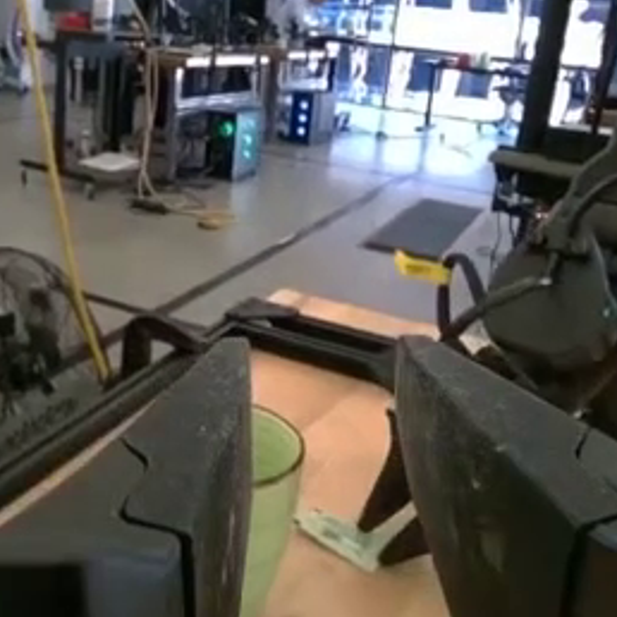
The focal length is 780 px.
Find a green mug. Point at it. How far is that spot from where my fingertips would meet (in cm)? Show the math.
Where the fingertips would meet: at (319, 361), depth ≈ 11.0 cm
Green mug: at (276, 436), depth ≈ 43.7 cm
Ahead = object depth − fingertip depth = 43.7 − 11.0 = 32.7 cm
Right of the fingertips ≈ 0.6 cm
Down from the fingertips ≈ 10.0 cm
Distance = √(ahead² + right² + down²) = √(32.7² + 0.6² + 10.0²) = 34.2 cm
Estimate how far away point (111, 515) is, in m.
0.06
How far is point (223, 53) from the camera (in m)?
5.29
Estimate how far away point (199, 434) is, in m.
0.08
